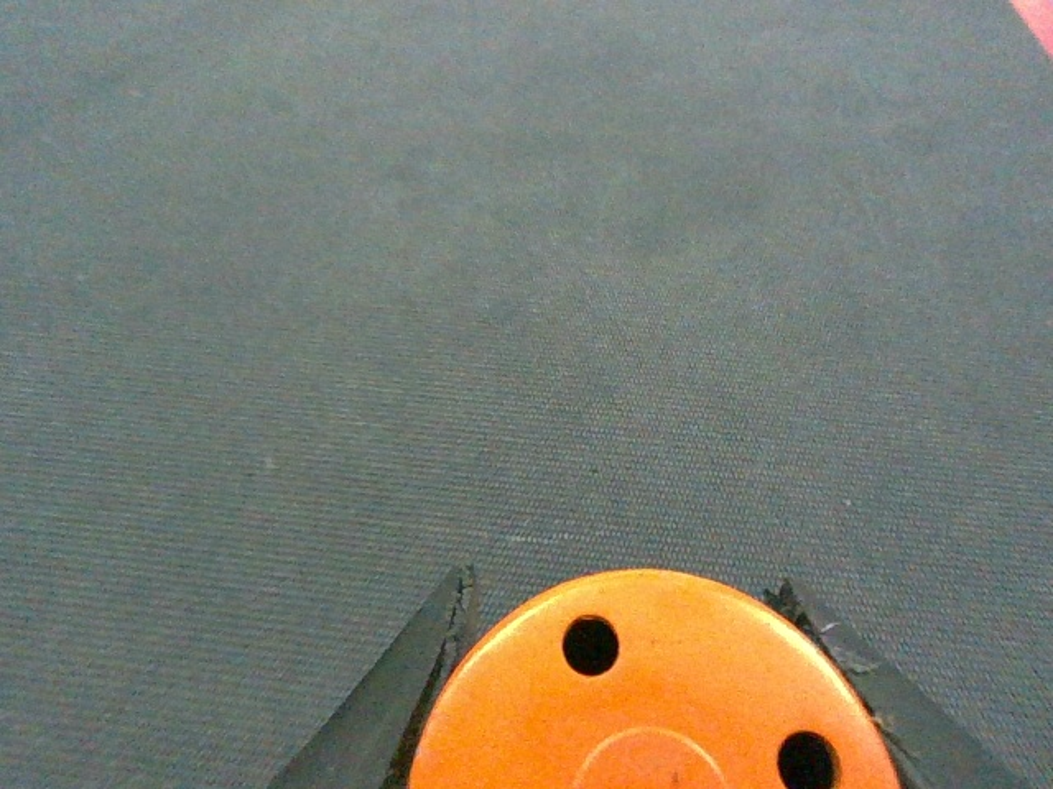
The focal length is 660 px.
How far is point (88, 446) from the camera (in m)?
0.214
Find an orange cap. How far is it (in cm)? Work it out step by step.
Pixel: (630, 678)
Edge pixels: (449, 679), (843, 679)
Apparent size = 843 - 449 = 394 px
Physical size ≈ 4.1 cm
Distance = focal length · physical size / apparent size = 660 · 4.1 / 394 = 6.9 cm
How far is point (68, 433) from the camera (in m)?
0.217
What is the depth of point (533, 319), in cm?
25.2
